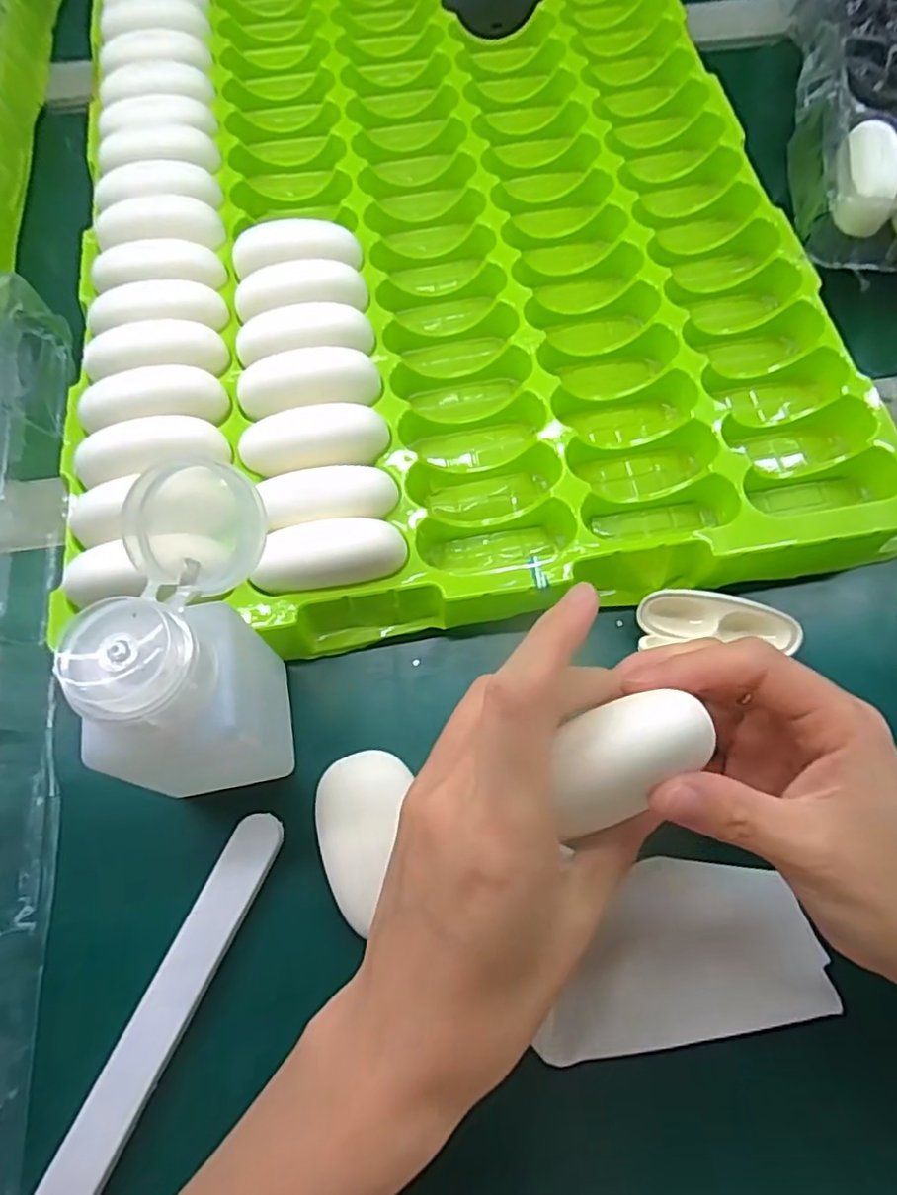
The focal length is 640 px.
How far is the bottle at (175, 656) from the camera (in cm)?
23.2
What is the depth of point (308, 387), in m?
0.304
